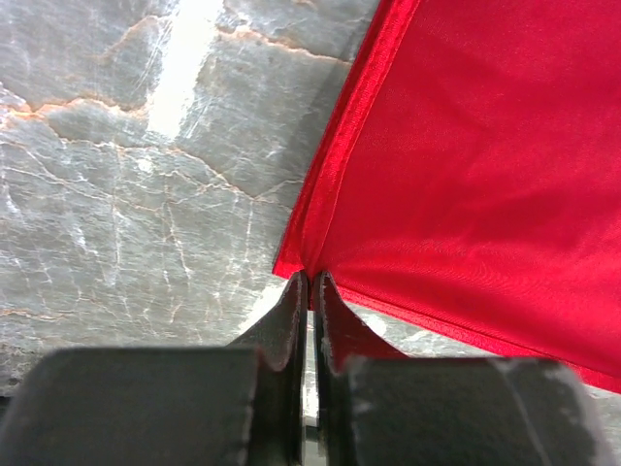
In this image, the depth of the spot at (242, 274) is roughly 17.0 cm.
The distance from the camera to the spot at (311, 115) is 13.5 cm.
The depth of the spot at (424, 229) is 16.0 cm.
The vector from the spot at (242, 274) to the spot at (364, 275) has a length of 5.4 cm.
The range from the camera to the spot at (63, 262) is 16.0 cm.
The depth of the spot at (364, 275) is 16.8 cm.
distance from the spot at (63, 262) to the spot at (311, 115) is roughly 12.1 cm
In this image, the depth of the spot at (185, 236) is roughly 15.7 cm.
